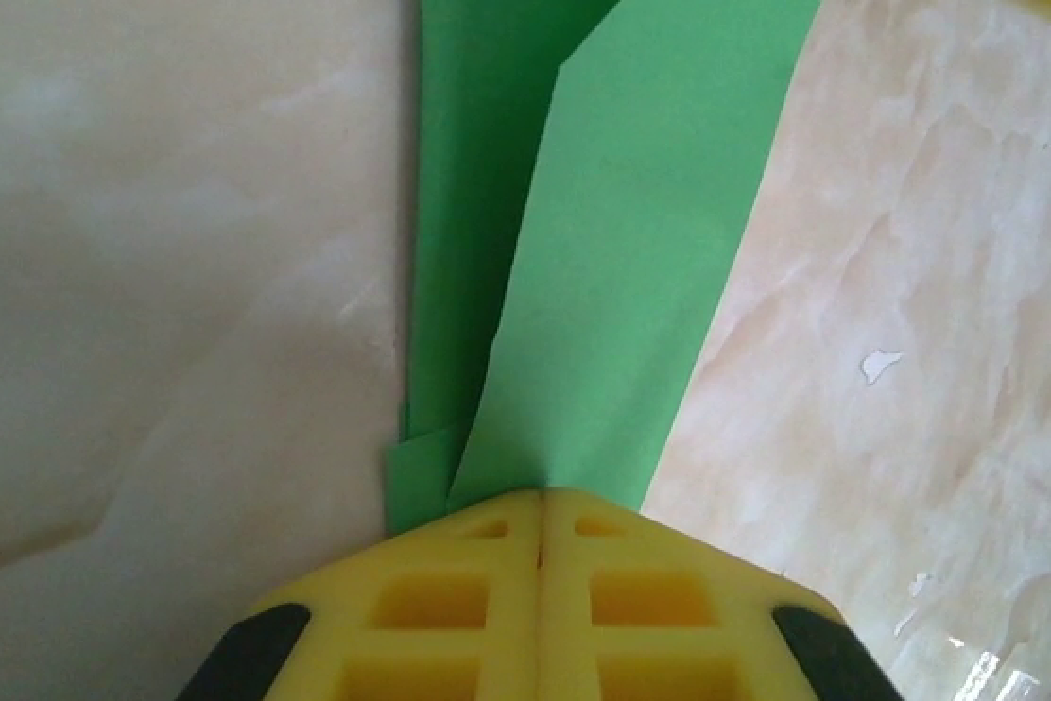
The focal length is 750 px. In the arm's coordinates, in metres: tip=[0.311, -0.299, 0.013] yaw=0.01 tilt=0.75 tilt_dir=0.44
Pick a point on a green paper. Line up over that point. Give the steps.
Green paper: pixel (668, 99)
Where the gripper would land: (532, 523)
Gap right in the image: about 0.017 m
Gap up in the image: about 0.053 m
Image right, in the arm's axes = (cos(yaw), sin(yaw)) = (cos(0.01), sin(0.01)) = (1.000, 0.010)
Image up, in the arm's axes = (-sin(yaw), cos(yaw)) = (-0.010, 1.000)
Move = gap right * image right + gap up * image up = 0.017 * (1.000, 0.010) + 0.053 * (-0.010, 1.000) = (0.016, 0.053) m
Goal = tip + move = (0.311, -0.299) + (0.016, 0.053) = (0.327, -0.246) m
Distance to move = sqrt(0.016^2 + 0.053^2) = 0.055 m
Already lined up (within 0.02 m)? 0.055 >= 0.02, so no
